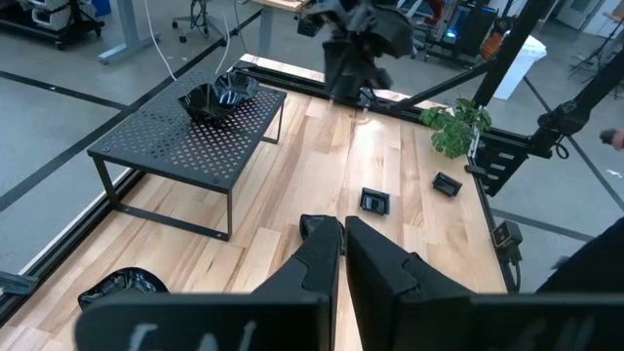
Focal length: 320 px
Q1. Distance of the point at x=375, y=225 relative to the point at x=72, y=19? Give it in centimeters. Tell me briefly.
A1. Between the point at x=72, y=19 and the point at x=375, y=225, the distance is 310 centimeters.

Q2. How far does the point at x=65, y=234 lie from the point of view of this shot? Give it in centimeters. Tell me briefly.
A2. The point at x=65, y=234 has a depth from the camera of 47 centimeters.

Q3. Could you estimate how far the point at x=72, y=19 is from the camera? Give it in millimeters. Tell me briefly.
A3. The depth of the point at x=72, y=19 is 2499 millimeters.

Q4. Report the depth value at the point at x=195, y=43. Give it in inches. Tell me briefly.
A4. The camera is separated from the point at x=195, y=43 by 117 inches.

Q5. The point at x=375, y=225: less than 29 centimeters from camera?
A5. No

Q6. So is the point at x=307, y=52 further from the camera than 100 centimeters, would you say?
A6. Yes

